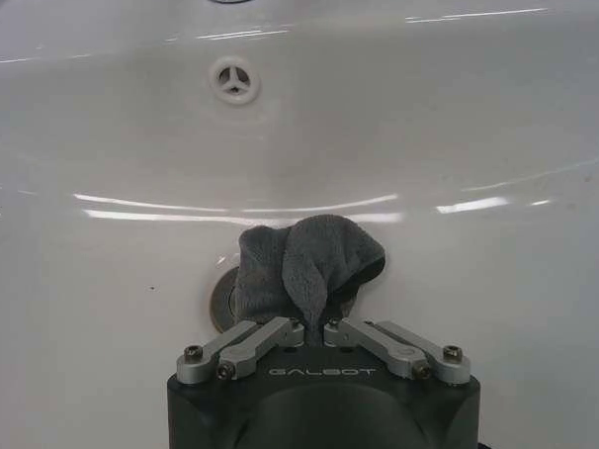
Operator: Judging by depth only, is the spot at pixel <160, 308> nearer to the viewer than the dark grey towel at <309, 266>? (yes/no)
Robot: No
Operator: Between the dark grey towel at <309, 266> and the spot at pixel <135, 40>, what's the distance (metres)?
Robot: 0.162 m
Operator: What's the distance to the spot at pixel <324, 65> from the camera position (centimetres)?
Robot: 20.9 cm
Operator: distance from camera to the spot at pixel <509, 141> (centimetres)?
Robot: 22.4 cm
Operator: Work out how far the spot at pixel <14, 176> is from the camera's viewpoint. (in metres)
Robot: 0.267 m
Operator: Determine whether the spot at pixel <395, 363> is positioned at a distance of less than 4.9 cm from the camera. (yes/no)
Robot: No
